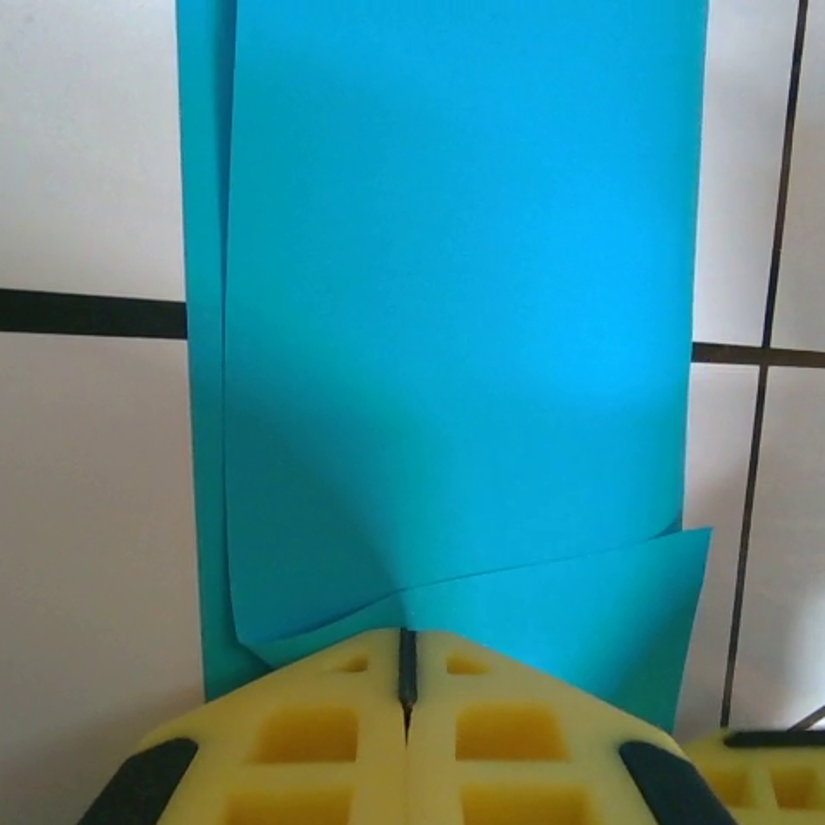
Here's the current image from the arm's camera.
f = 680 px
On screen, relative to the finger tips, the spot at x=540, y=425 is higher.
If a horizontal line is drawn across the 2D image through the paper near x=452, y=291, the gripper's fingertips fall below it.
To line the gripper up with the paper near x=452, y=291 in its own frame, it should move 0.6 centimeters right and 4.6 centimeters up.
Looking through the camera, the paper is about 9.3 centimeters away.
